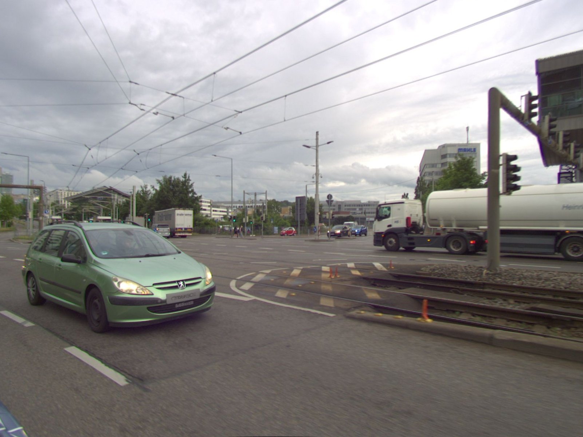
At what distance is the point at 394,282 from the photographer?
32.9 feet

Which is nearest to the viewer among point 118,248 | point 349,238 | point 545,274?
point 118,248

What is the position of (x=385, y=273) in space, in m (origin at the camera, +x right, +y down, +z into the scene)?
(3.04, 1.74, 11.98)

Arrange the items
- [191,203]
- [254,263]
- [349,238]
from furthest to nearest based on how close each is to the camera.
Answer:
[191,203] > [349,238] > [254,263]

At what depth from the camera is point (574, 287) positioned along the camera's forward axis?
9228mm

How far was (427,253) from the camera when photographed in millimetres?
21039

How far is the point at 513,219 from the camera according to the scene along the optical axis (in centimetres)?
1752

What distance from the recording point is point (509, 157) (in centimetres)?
1060

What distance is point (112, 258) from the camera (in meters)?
5.80

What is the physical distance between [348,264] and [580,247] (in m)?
10.1

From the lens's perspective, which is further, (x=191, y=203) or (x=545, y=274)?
(x=191, y=203)

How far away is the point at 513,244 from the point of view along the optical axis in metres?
17.4

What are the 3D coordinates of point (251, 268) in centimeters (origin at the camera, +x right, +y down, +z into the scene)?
(-153, 181, 1354)

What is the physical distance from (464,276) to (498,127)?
14.4 feet

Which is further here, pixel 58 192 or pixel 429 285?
pixel 58 192

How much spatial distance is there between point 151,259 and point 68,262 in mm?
1264

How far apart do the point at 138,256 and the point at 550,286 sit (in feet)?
32.2

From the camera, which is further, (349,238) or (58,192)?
(58,192)

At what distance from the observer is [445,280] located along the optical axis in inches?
416

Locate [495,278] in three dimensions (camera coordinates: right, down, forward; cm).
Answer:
(567, 162, 1043)

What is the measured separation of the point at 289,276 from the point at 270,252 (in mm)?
11460

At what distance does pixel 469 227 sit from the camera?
19243mm

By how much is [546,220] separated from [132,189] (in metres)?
51.5
